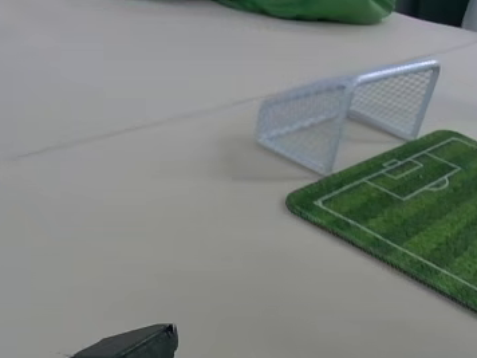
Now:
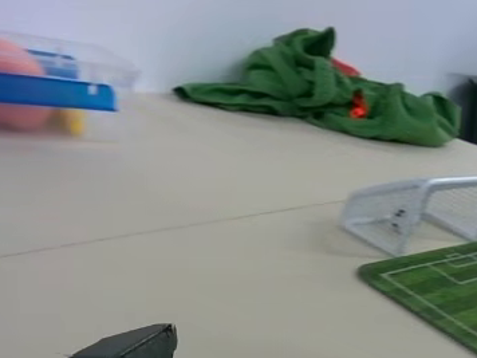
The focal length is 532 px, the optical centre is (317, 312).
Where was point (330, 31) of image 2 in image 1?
out of view
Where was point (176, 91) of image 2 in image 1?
out of view
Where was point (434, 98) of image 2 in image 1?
out of view
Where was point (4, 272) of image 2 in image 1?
out of view
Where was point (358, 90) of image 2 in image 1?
out of view
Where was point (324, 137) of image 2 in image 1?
[235, 24]
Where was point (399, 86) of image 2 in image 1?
out of view
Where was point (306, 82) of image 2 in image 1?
out of view
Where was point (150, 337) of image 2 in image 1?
on the gripper
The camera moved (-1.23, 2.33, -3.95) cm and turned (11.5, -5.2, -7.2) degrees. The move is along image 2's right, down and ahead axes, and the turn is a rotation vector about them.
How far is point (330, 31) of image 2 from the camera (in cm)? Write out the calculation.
Same point in image 1: out of view, so can't triangulate
Depth ~ 77.6 cm
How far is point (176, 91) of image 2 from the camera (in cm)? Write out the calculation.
Same point in image 1: out of view, so can't triangulate
Depth ~ 75.2 cm
